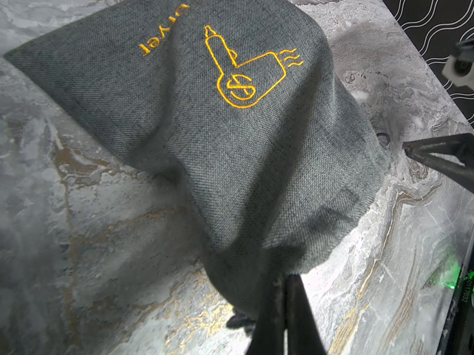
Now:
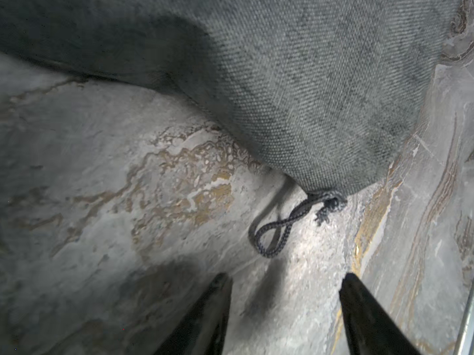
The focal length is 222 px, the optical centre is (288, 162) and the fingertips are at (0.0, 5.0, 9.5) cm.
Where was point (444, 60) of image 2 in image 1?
[409, 200]
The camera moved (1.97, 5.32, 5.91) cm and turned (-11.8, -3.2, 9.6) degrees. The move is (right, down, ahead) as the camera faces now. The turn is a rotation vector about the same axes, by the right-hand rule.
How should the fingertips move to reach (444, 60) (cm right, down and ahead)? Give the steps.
Same point in image 1: (409, 200)
Lens distortion: small, but non-square pixels can throw off triangulation
Estimated depth: about 21.1 cm
Right of the camera: about 14.9 cm
Down from the camera: about -9.1 cm
Offset = (right, down, depth) - fingertips = (14.9, -9.1, 21.1) - (0.0, 5.0, 9.5) = (14.9, -14.1, 11.6) cm
Between the fingers? no
